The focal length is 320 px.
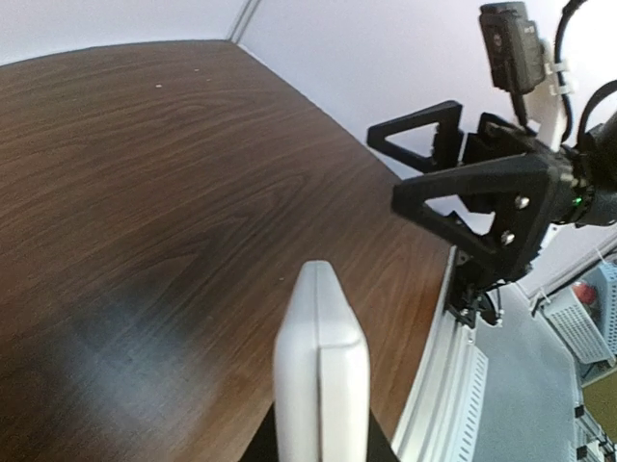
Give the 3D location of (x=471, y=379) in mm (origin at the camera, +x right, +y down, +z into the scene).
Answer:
(219, 197, 394)

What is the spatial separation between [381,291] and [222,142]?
11.55 inches

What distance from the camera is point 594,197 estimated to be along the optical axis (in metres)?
0.167

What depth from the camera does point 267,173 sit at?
1.417ft

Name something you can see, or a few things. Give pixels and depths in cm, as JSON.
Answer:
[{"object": "remote", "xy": [320, 371], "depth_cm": 5.1}]

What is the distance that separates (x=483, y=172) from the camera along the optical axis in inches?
5.33

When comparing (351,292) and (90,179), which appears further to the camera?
(351,292)

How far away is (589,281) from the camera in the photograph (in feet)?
2.212

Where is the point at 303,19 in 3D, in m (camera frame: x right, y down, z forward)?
(-0.032, -0.516, 0.638)

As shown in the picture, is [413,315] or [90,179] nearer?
[90,179]

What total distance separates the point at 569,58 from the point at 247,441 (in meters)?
0.337

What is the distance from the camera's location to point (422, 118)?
0.710 feet

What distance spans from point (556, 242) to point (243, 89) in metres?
0.745

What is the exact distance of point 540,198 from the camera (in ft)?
0.416

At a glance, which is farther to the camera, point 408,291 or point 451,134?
point 408,291

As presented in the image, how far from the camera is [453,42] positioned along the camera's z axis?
0.532 metres

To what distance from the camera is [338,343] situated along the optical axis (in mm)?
54

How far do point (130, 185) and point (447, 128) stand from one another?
0.305 m
